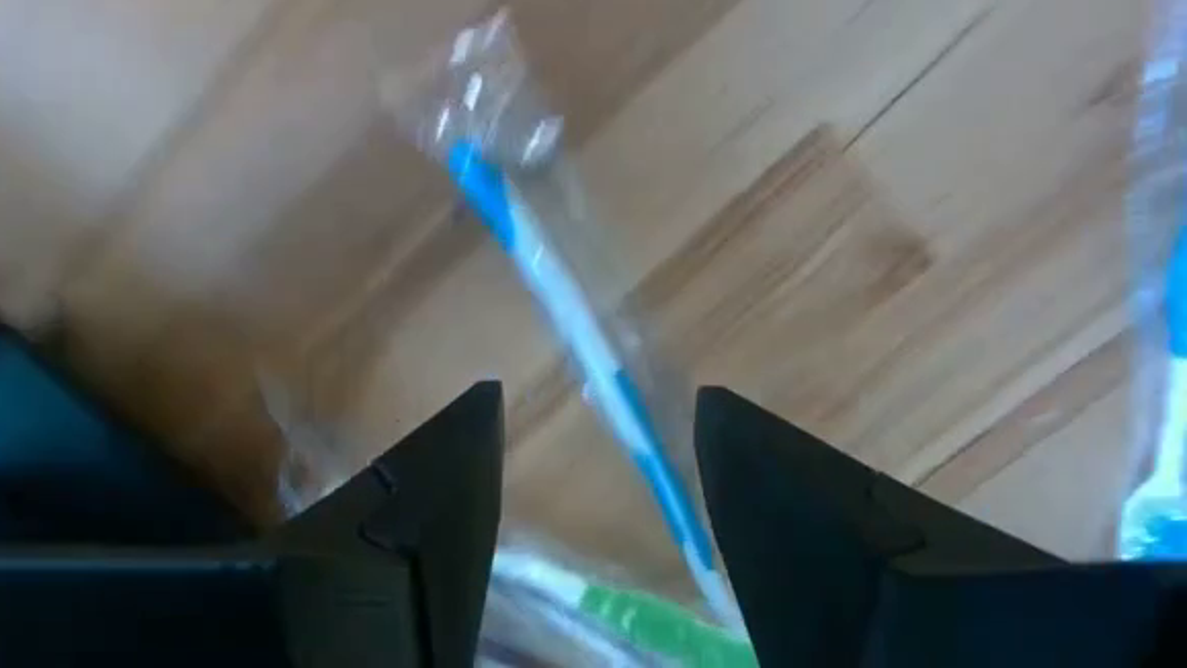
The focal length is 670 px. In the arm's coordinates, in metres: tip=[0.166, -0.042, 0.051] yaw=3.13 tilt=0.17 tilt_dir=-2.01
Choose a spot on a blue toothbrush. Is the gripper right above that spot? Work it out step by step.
Blue toothbrush: pixel (562, 328)
Going straight down, the gripper lands at: (561, 341)
Gap right in the picture ≈ 0.001 m
Gap up in the picture ≈ 0.003 m
Picture right, in the arm's axes = (cos(yaw), sin(yaw)) = (cos(3.13), sin(3.13)) = (-1.000, 0.012)
Picture up, in the arm's axes = (-sin(yaw), cos(yaw)) = (-0.012, -1.000)
Move = gap right * picture right + gap up * picture up = 0.001 * (-1.000, 0.012) + 0.003 * (-0.012, -1.000) = (-0.001, -0.003) m
Goal = tip + move = (0.166, -0.042) + (-0.001, -0.003) = (0.165, -0.045) m
Length of the move = sqrt((-0.001)^2 + (-0.003)^2) = 0.003 m
Lined up (within 0.02 m)? 0.003 < 0.02, so yes
